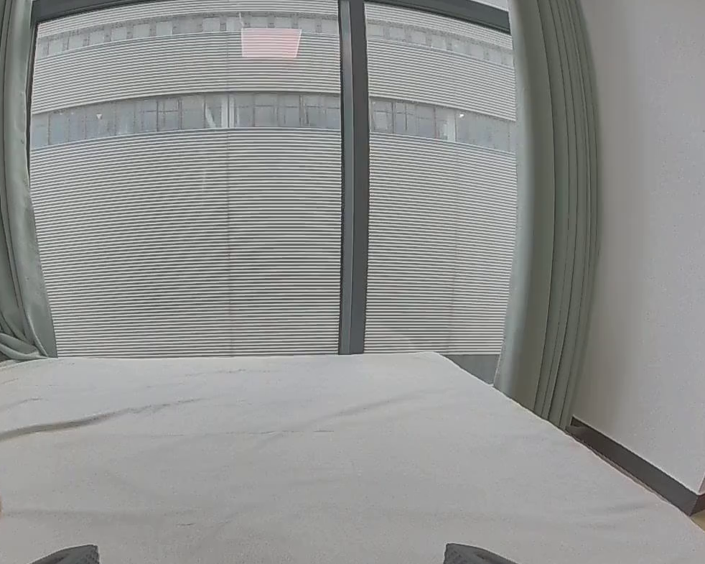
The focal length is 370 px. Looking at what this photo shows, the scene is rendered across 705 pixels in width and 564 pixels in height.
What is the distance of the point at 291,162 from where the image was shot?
155.1 cm

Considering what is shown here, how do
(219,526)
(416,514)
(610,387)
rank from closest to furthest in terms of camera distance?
(219,526) → (416,514) → (610,387)

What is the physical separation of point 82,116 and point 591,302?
2.37m

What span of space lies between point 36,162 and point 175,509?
1578 mm

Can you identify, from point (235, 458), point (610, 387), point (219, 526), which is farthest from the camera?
point (610, 387)

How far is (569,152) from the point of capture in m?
1.57

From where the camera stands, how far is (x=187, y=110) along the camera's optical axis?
4.632 ft

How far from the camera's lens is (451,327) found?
5.329 ft

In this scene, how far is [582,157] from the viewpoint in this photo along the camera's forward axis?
62.50 inches

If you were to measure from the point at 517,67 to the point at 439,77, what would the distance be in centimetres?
36.2

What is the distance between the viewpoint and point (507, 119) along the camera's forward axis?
5.438 ft

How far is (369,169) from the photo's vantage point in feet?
4.98

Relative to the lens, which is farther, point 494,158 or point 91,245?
point 494,158

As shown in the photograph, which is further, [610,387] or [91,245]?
[610,387]

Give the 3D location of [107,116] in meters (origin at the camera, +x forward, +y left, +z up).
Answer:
(1.313, 0.969, 0.742)

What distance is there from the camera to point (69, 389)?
34.76 inches

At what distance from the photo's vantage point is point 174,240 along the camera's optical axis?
4.667 feet

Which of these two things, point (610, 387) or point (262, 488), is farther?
point (610, 387)

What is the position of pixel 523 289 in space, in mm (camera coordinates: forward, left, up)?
(1563, -725, -14)

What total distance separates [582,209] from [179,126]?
173.8 cm

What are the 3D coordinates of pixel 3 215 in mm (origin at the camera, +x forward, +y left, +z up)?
(1067, 1315, 336)

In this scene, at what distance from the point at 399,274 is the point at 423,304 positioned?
6.54 inches

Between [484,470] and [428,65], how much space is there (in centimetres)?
158.5
